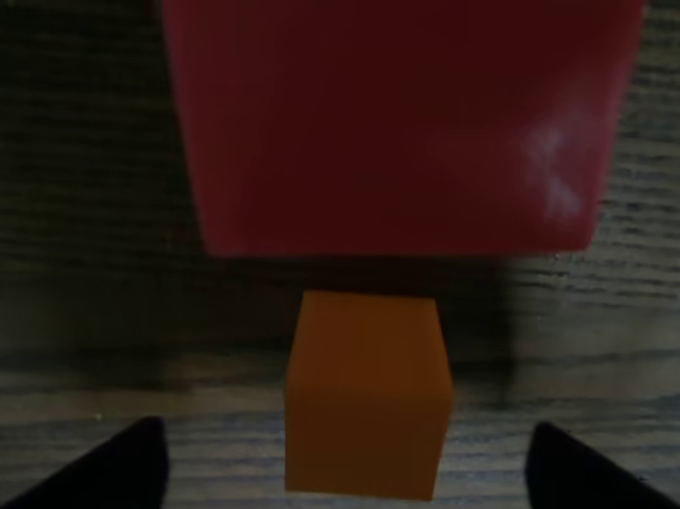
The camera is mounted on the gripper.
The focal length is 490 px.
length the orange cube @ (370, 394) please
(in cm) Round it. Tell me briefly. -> I make the orange cube @ (370, 394) about 3 cm.
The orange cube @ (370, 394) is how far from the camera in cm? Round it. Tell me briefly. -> It's about 7 cm away.
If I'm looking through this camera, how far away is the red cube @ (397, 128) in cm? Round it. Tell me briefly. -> Estimated at 6 cm.
